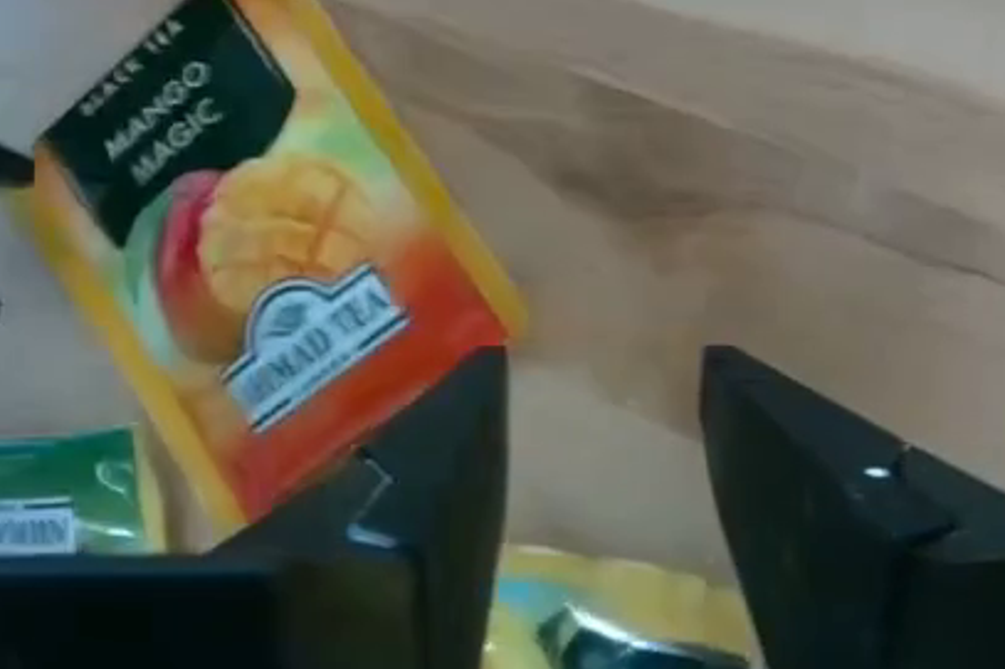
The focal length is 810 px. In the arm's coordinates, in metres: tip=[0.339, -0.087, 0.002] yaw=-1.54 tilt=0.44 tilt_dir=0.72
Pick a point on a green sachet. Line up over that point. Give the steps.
Green sachet: at (18, 494)
Where the gripper would land: (633, 372)
Offset right in the picture: about -0.108 m
Offset up in the picture: about -0.028 m
Picture right, in the arm's axes = (cos(yaw), sin(yaw)) = (cos(-1.54), sin(-1.54)) = (0.031, -1.000)
Picture up, in the arm's axes = (-sin(yaw), cos(yaw)) = (1.000, 0.031)
Move = offset right * picture right + offset up * picture up = -0.108 * (0.031, -1.000) + (-0.028) * (1.000, 0.031) = (-0.031, 0.107) m
New position = tip + move = (0.339, -0.087) + (-0.031, 0.107) = (0.308, 0.020) m
Distance to move = sqrt((-0.031)^2 + 0.107^2) = 0.111 m
Lined up to begin with (within 0.02 m)? 0.111 >= 0.02, so no
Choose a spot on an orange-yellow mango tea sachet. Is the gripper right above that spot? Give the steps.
Orange-yellow mango tea sachet: at (287, 282)
Where the gripper would land: (633, 372)
Offset right in the picture: about -0.055 m
Offset up in the picture: about 0.012 m
Picture right, in the arm's axes = (cos(yaw), sin(yaw)) = (cos(-1.54), sin(-1.54)) = (0.031, -1.000)
Picture up, in the arm's axes = (-sin(yaw), cos(yaw)) = (1.000, 0.031)
Move = offset right * picture right + offset up * picture up = -0.055 * (0.031, -1.000) + 0.012 * (1.000, 0.031) = (0.010, 0.055) m
New position = tip + move = (0.339, -0.087) + (0.010, 0.055) = (0.349, -0.032) m
Distance to move = sqrt(0.010^2 + 0.055^2) = 0.056 m
Lined up (within 0.02 m)? 0.056 >= 0.02, so no
